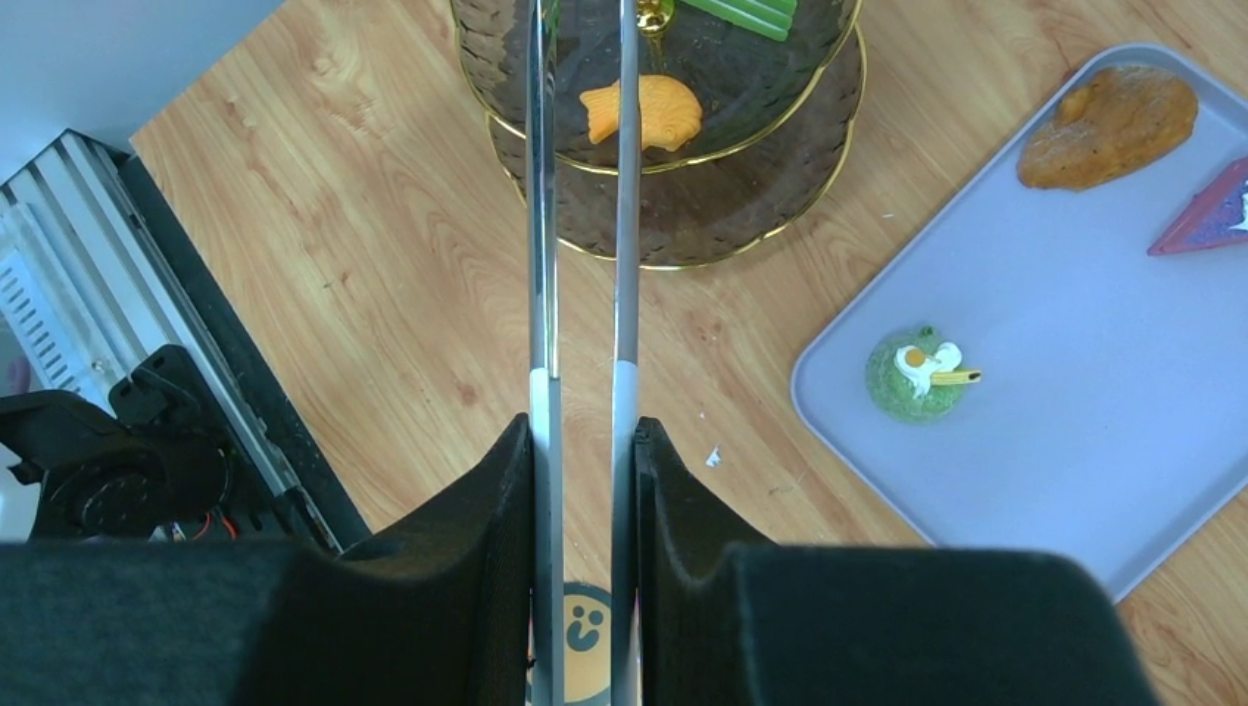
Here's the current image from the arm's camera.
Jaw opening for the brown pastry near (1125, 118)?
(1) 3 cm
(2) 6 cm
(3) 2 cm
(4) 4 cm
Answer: 2
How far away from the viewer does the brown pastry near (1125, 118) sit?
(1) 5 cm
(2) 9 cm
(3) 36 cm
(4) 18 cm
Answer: 3
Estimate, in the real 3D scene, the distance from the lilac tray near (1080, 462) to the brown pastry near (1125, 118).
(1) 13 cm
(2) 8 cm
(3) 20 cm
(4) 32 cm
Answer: 3
